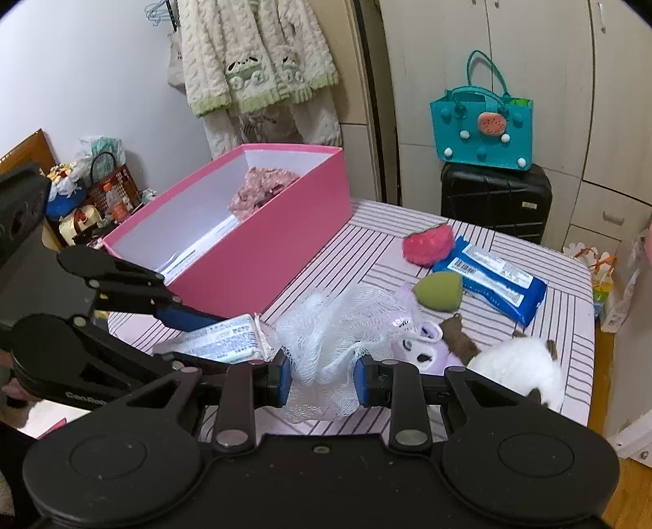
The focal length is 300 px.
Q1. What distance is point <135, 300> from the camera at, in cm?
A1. 18.1 cm

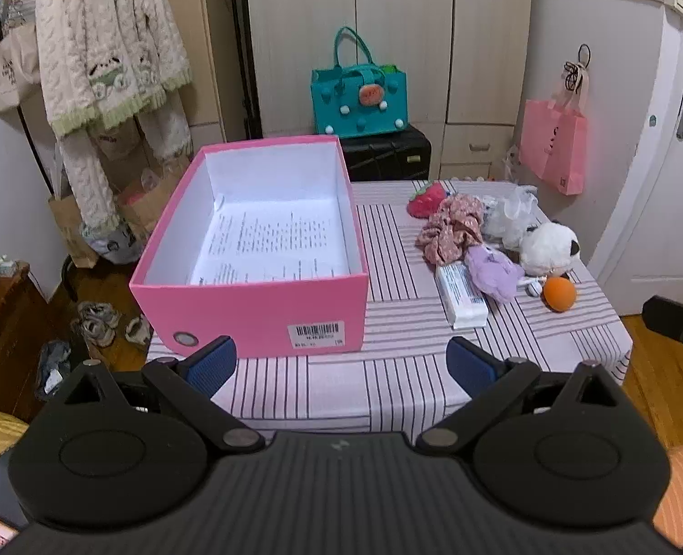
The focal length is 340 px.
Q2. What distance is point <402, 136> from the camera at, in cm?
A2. 102.9 cm

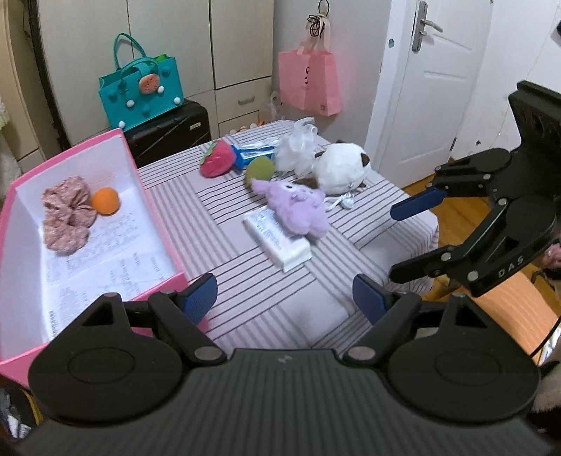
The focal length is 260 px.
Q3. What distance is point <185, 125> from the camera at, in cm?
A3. 89.2 cm

